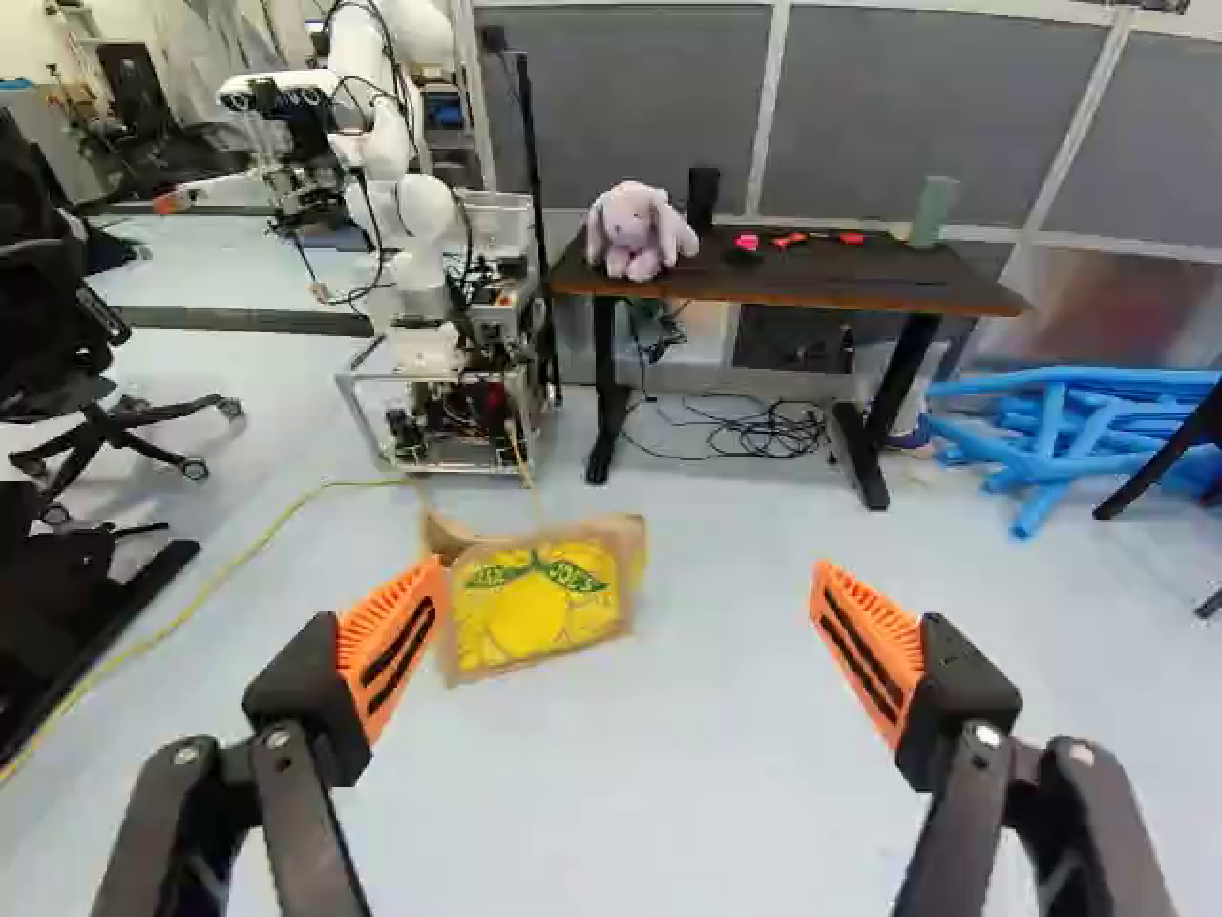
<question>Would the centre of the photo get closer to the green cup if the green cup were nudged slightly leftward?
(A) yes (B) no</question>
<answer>A</answer>
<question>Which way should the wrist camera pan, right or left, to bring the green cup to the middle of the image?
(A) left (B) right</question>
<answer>B</answer>
